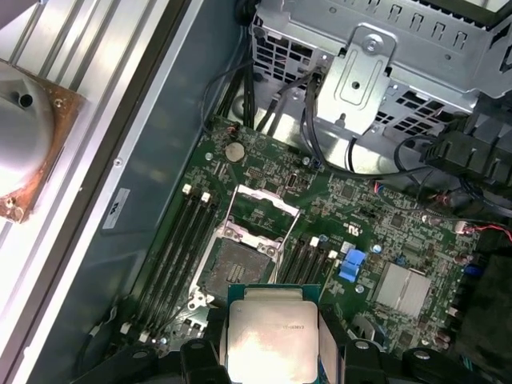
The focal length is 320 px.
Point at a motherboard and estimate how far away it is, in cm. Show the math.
Pixel: (382, 262)
Opposite edges: (163, 219), (447, 337)
Size in pixels = √((447 − 163)² + (337 − 219)²) = 308 px
True size ≈ 30.5 cm
Distance = focal length × true size / size in pixels = 320 × 30.5 / 308 = 31.7 cm
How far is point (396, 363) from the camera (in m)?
0.10
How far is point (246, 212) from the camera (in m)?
0.33
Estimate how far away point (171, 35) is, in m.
0.18
